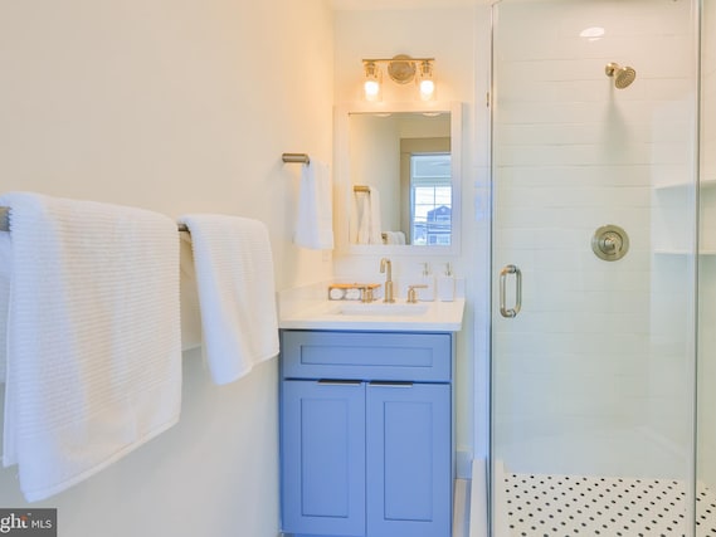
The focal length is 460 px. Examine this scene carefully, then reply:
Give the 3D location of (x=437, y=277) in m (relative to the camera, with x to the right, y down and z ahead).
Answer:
(0.42, 0.05, 2.43)

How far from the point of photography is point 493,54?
2257 millimetres

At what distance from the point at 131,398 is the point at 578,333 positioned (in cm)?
201

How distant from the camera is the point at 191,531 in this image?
119 cm

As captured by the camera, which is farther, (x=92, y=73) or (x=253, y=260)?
(x=253, y=260)

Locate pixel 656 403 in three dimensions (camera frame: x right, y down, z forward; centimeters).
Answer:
(135, 61, 204)

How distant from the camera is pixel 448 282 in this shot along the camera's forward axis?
2.39 meters

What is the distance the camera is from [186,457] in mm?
1169

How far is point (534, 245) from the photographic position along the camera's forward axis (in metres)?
2.20

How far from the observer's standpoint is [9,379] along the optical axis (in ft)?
1.93

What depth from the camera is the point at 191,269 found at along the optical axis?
1.08 m

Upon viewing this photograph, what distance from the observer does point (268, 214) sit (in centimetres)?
168

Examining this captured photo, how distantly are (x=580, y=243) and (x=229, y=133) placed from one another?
166cm

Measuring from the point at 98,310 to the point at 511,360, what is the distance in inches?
75.8

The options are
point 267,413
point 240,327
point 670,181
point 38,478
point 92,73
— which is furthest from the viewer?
point 670,181

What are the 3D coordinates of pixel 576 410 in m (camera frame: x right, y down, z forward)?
(1.06, 0.69, 2.19)

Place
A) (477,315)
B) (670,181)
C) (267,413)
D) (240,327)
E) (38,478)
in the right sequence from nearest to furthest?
1. (38,478)
2. (240,327)
3. (267,413)
4. (670,181)
5. (477,315)

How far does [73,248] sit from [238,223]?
1.81 ft

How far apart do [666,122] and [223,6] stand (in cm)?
186

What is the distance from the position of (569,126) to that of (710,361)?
1.18 meters

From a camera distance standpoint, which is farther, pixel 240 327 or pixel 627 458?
pixel 627 458

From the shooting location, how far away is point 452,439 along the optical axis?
5.66 feet

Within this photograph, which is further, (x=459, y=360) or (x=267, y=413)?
(x=459, y=360)
